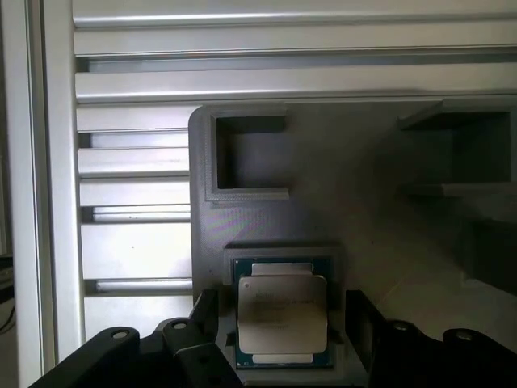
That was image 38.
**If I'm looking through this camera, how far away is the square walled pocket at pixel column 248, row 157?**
about 162 mm

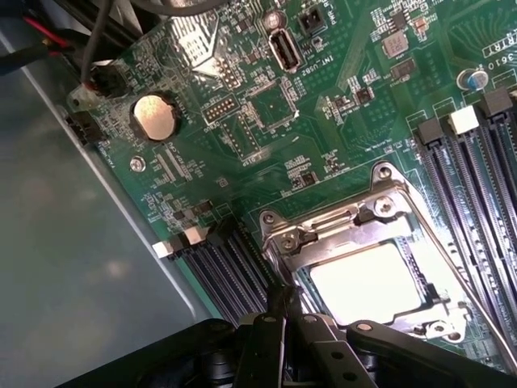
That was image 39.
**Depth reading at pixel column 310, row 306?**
about 165 mm

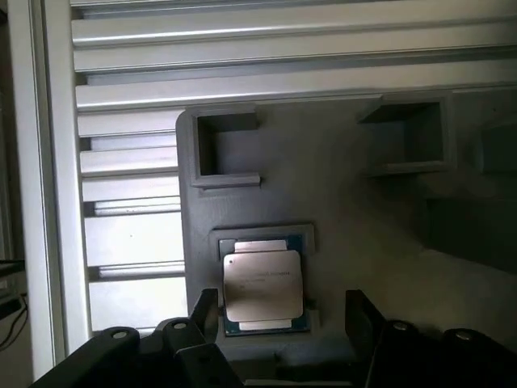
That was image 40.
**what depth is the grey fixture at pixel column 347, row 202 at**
about 185 mm

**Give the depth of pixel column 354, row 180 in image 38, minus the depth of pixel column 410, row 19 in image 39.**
50 mm

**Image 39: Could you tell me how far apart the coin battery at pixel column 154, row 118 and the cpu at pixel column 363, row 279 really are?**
about 121 mm

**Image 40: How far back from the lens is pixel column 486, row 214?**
about 135 mm

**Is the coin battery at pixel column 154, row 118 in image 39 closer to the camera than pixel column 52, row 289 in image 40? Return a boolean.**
true

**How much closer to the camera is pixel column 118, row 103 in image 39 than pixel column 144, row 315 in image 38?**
23 mm

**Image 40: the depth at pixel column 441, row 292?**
about 187 mm

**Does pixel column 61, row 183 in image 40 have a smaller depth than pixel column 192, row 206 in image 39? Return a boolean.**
false

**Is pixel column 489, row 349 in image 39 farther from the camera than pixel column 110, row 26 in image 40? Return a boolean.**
false

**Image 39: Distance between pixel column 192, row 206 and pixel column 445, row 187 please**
about 114 mm

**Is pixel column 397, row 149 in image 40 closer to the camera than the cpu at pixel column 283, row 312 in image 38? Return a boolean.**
false

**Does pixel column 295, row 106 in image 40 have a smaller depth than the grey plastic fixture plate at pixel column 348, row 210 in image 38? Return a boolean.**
false

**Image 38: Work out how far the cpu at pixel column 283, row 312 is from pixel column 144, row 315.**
about 77 mm

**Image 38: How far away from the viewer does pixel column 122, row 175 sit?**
about 169 mm

